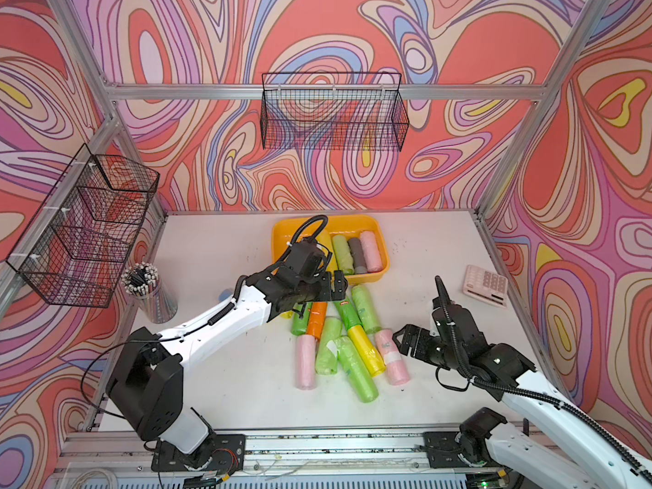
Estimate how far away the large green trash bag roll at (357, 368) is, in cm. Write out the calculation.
Endpoints: (346, 335), (368, 402)
Actual span ≈ 16.6 cm
Span in pixels = √((368 − 346)² + (402 − 335)²) = 71 px
Focal length ≈ 340 px
Distance = focal length × actual span / span in pixels = 340 × 16.6 / 71 = 79.5 cm
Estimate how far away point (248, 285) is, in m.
0.58
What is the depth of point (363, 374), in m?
0.83
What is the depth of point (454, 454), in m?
0.74
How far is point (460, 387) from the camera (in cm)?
65.6
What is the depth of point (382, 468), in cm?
73.3
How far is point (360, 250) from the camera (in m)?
1.07
